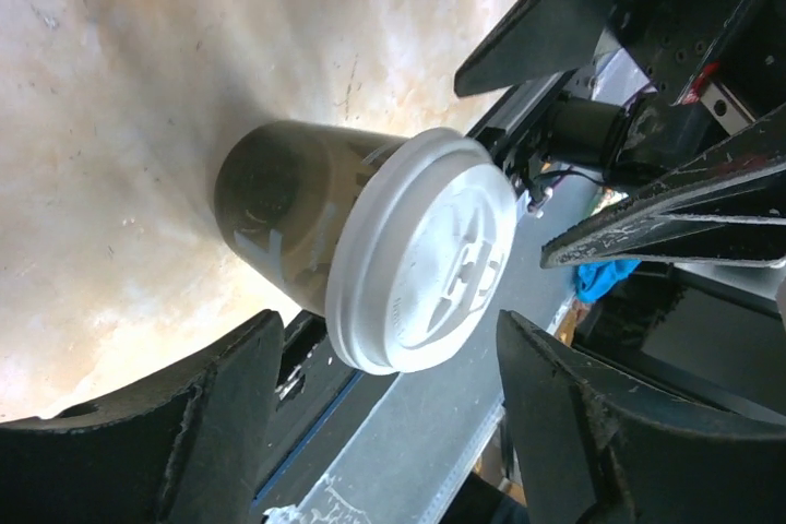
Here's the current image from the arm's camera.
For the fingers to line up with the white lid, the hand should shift 1.0 cm right.
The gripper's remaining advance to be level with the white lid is 1.4 cm.
